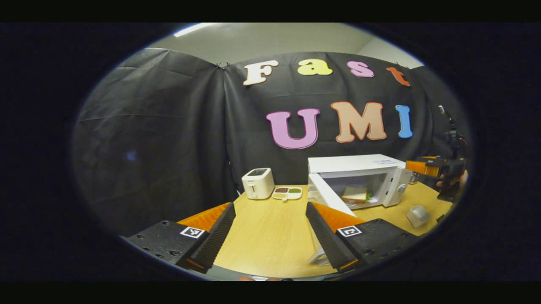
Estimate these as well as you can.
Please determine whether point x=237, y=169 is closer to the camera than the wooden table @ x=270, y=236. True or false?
False
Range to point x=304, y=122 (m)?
0.723 metres
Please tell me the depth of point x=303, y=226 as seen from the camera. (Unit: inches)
16.9 inches
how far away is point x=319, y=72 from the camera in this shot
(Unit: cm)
60.3 centimetres
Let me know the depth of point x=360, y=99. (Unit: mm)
594 millimetres
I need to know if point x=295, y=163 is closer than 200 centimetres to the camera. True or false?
True
